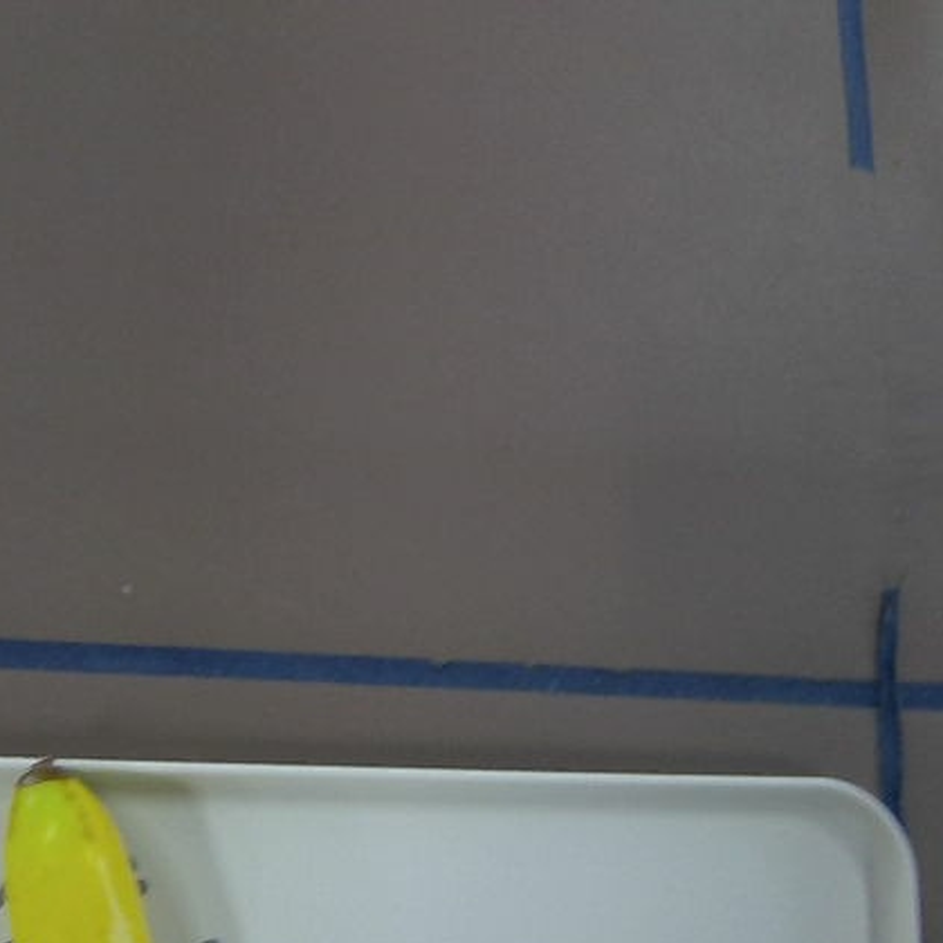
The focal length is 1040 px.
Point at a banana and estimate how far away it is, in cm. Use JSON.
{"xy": [72, 892], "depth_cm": 30.1}
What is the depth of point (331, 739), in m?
0.351
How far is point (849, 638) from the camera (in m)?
0.379
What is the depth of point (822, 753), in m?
0.370
